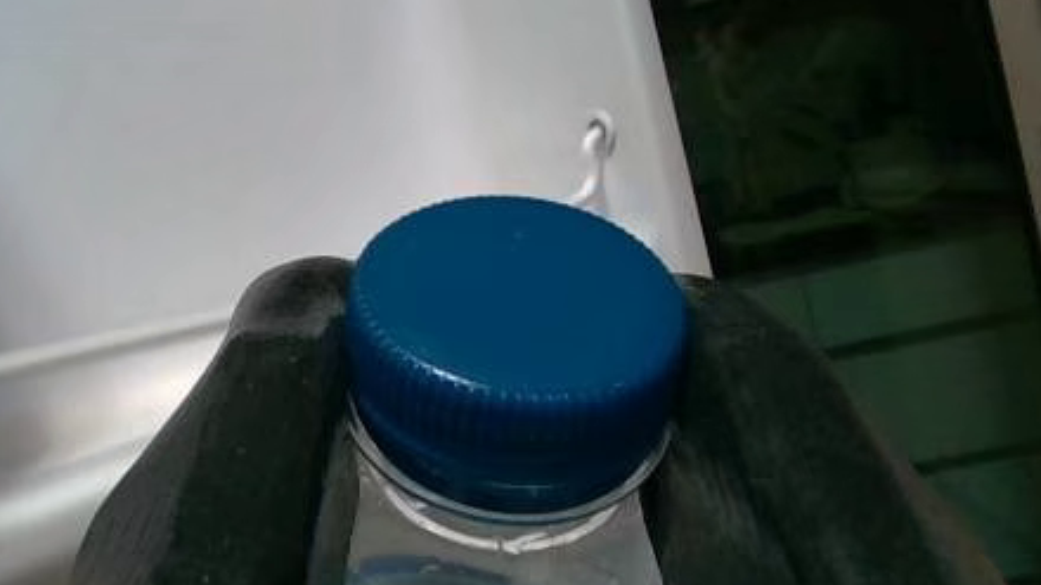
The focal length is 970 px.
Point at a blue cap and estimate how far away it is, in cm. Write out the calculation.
Position in the image: (519, 325)
Endpoints: (351, 355), (680, 355)
Size in pixels = 680 - 351 = 329 px
Real size ≈ 2.6 cm
Depth = focal length × real size / size in pixels = 970 × 2.6 / 329 = 7.7 cm
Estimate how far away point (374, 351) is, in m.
0.074
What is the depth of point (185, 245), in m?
0.253
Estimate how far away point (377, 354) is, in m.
0.073
